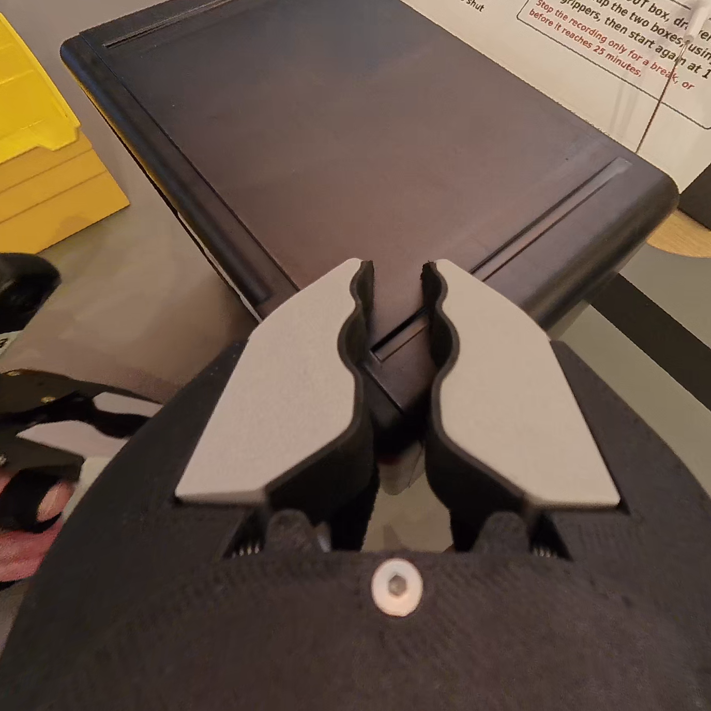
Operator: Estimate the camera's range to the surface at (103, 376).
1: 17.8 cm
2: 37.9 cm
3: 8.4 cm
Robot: 2: 37.9 cm
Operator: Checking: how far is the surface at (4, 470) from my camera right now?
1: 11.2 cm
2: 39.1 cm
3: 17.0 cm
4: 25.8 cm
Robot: 4: 25.8 cm
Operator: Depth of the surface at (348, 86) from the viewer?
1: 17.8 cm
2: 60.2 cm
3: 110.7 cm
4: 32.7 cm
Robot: 1: 17.8 cm
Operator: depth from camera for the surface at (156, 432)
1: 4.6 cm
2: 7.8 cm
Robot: 2: 7.8 cm
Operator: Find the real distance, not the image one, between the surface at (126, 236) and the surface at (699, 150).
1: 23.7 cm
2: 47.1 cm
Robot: 2: 47.1 cm
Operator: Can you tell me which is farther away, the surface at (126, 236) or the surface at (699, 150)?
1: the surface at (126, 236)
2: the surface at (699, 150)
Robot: 1: the surface at (126, 236)
